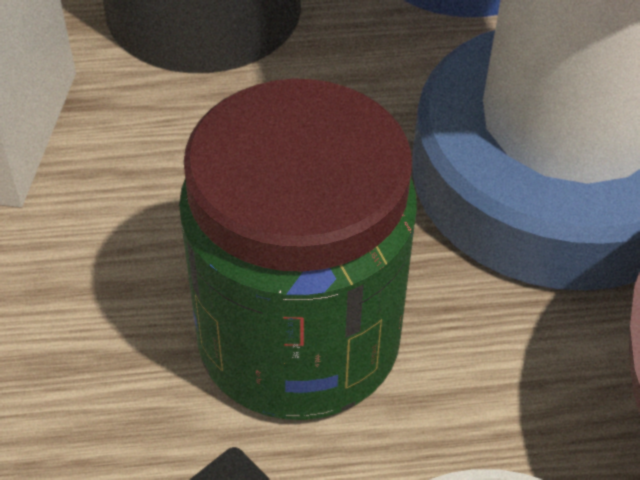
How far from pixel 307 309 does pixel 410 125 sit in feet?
0.531

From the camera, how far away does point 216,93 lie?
46.3cm

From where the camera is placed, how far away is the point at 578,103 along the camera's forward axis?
0.360m

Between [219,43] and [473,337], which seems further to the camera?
[219,43]

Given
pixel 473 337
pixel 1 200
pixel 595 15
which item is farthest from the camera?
pixel 1 200

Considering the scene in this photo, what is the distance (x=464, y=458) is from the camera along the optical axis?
1.175 feet

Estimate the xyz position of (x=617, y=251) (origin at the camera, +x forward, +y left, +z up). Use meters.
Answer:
(0.380, -0.102, -0.004)

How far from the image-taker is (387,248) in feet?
1.027

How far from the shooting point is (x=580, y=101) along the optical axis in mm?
359

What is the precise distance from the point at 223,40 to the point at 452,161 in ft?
0.401

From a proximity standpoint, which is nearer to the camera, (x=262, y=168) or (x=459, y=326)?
(x=262, y=168)

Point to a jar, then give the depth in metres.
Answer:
[298, 245], 0.293 metres

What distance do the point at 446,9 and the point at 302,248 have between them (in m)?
0.234

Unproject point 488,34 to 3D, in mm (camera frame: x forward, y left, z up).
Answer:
(436, -67, 81)

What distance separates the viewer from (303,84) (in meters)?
0.329

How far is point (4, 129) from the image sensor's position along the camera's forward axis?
0.395 m

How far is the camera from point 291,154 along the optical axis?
0.311 meters
